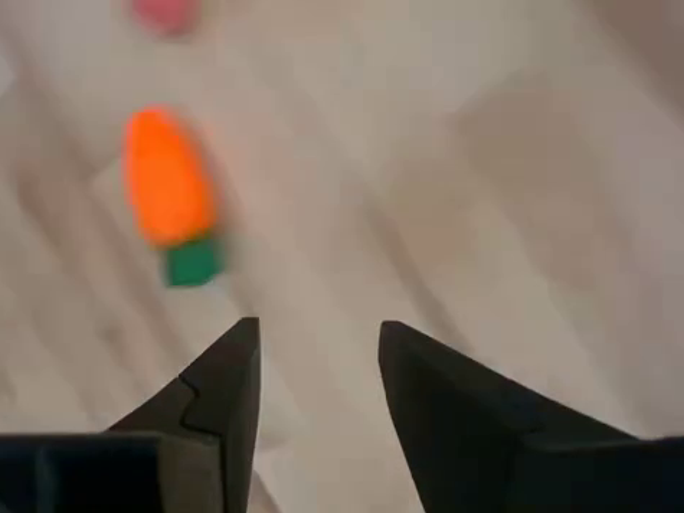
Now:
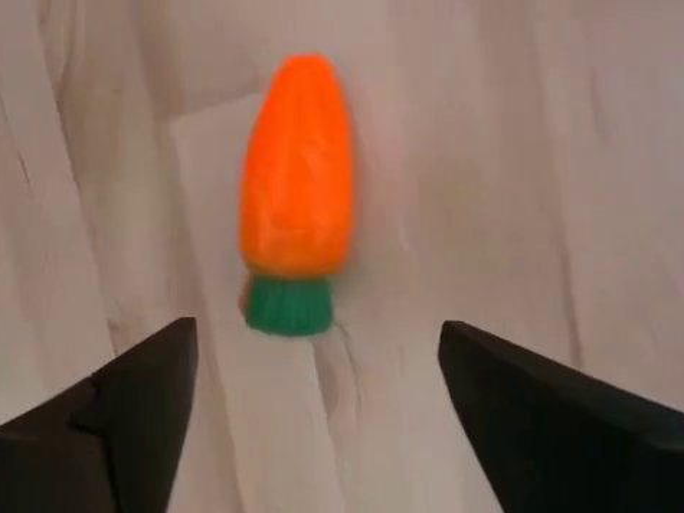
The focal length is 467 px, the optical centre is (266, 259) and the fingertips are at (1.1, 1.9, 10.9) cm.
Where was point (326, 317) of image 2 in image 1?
[219, 263]
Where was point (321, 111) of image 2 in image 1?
[162, 140]
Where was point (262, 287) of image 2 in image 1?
[171, 258]
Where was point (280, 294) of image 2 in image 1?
[183, 258]
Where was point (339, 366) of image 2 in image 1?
[250, 297]
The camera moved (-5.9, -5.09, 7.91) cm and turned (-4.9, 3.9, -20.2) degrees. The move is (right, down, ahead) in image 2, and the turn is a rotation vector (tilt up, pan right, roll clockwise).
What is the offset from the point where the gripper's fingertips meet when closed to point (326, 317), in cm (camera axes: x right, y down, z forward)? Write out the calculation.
Same point in image 1: (219, 263)
Lens distortion: small
Without the rotation = (219, 263) rotated by (4.9, -3.9, 20.2) degrees = (196, 201)
Disparity in x = 196 - 326 = -130 px
Pixels from centre = 196 - 266 = -70 px
Depth = (focal length · move right - pixels from centre · move ahead) / disparity = (467 · (-5.9) - (-70) · 7.91) / (-130) = (-2755.3 - (-553.7)) / (-130) = -2201.6 / (-130) = 16.9 cm
Right of the camera = (x - centre x) · depth / focal length = (326 - 266) · 16.9 / 467 = 2.2 cm
Down from the camera = (y - centre y) · depth / focal length = (317 - 259) · 16.9 / 467 = 2.1 cm
From the fingertips = (right, down, depth) - fingertips = (2.2, 2.1, 16.9) - (1.1, 1.9, 10.9) = (1.1, 0.2, 6.0) cm
Between the fingers? no
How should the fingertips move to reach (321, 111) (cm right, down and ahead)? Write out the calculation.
Same point in image 1: (162, 140)
Lens distortion: small
Without the rotation = (162, 140) rotated by (4.9, -3.9, 20.2) degrees = (182, 59)
Disparity in x = 182 - 321 = -139 px
Pixels from centre = 182 - 266 = -84 px
Depth = (focal length · move right - pixels from centre · move ahead) / disparity = (467 · (-5.9) - (-84) · 7.91) / (-139) = (-2755.3 - (-664.44)) / (-139) = -2090.86 / (-139) = 15.0 cm
Right of the camera = (x - centre x) · depth / focal length = (321 - 266) · 15.0 / 467 = 1.8 cm
Down from the camera = (y - centre y) · depth / focal length = (111 - 259) · 15.0 / 467 = -4.8 cm
From the fingertips = (right, down, depth) - fingertips = (1.8, -4.8, 15.0) - (1.1, 1.9, 10.9) = (0.7, -6.7, 4.1) cm
Between the fingers? no
